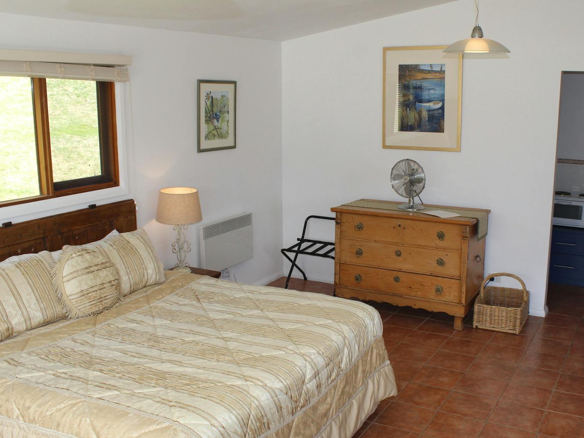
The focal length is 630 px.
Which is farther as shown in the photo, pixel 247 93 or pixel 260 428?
pixel 247 93

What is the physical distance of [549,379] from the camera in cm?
416

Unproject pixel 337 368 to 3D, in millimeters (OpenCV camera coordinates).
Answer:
(228, 754, 3164)

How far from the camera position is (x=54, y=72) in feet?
12.3

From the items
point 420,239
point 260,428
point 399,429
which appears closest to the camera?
point 260,428

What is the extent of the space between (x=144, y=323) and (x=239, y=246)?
227cm

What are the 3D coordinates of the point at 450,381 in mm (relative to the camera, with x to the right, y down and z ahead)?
(1046, 1074, 4133)

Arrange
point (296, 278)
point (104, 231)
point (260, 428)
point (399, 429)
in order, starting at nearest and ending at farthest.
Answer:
point (260, 428) → point (399, 429) → point (104, 231) → point (296, 278)

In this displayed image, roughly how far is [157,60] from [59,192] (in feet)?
4.08

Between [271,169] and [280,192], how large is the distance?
0.30 metres

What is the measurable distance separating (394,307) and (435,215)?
1.05 m

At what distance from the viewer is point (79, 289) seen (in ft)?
11.3

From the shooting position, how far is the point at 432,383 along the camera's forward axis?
4109 millimetres

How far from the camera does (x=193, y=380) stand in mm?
2683

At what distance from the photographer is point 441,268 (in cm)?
496

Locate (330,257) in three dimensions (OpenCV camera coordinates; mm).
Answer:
(337, 333, 5507)

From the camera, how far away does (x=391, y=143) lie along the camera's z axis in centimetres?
568

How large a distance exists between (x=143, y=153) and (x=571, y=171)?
14.1 feet

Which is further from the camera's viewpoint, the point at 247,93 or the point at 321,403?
the point at 247,93

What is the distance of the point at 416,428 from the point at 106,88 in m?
2.95

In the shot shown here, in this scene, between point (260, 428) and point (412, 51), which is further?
point (412, 51)

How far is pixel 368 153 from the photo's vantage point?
5.82 m

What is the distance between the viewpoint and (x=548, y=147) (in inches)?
199
